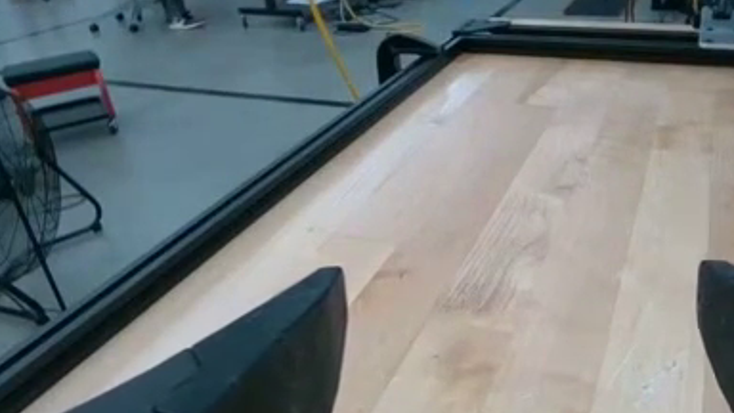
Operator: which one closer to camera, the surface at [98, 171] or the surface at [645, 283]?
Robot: surface at [645, 283]
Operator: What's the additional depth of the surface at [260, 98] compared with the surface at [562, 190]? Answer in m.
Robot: 2.88
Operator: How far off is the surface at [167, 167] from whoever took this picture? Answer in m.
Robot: 2.70
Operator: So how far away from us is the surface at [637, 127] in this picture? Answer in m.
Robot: 0.52
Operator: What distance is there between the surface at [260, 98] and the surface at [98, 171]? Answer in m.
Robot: 0.90
